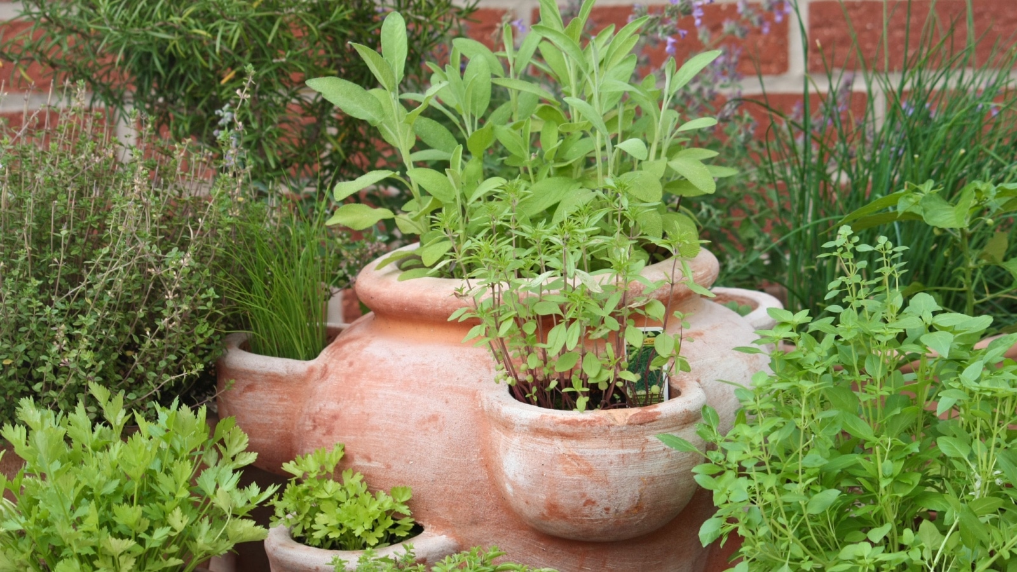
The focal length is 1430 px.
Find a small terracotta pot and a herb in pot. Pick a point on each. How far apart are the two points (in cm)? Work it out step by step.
Small terracotta pot: pixel (595, 465), depth ~ 95.8 cm
Herb in pot: pixel (339, 506), depth ~ 103.7 cm
Difference across the image ~ 18.5 cm
Depth difference = 103.7 - 95.8 = 7.9 cm
Straight-line distance = sqrt(difference across the image**2 + depth difference**2) = sqrt(18.5**2 + 7.9**2) = 20.1 cm
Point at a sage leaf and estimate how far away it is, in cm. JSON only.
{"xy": [349, 98], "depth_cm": 109.9}
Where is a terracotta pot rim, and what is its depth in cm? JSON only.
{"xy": [449, 301], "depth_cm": 105.1}
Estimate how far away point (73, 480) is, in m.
0.919
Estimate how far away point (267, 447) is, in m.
1.141
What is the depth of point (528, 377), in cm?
100.0
